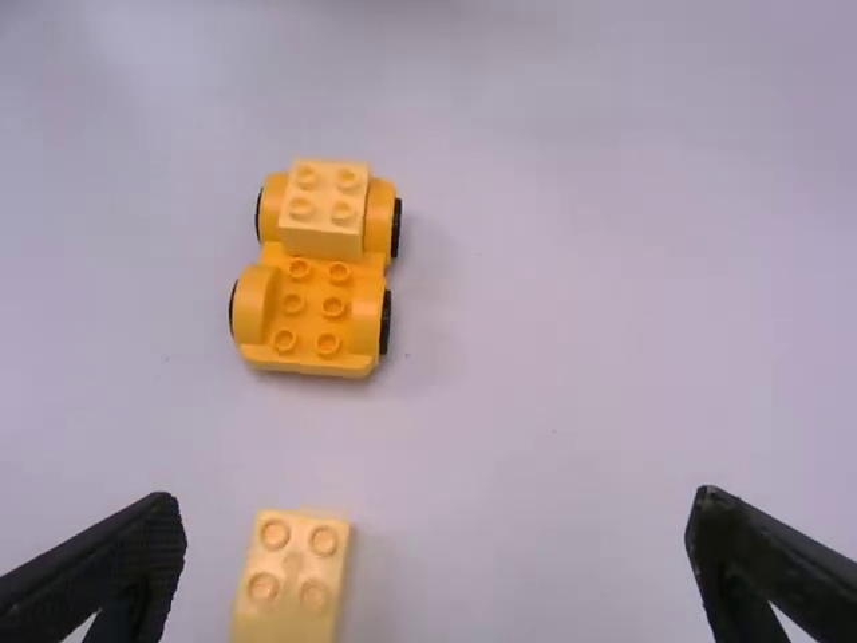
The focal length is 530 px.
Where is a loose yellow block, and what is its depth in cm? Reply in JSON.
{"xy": [291, 580], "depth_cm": 16.4}
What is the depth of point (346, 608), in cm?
18.0
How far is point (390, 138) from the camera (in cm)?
28.0
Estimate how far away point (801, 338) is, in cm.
24.7
